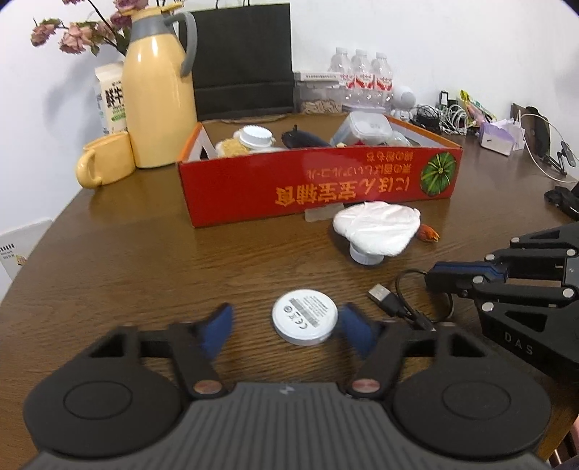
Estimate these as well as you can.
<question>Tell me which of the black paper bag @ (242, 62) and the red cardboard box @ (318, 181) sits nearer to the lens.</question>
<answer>the red cardboard box</answer>
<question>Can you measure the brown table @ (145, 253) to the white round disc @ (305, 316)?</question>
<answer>169mm</answer>
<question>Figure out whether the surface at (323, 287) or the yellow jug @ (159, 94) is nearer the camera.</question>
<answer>the surface at (323, 287)</answer>
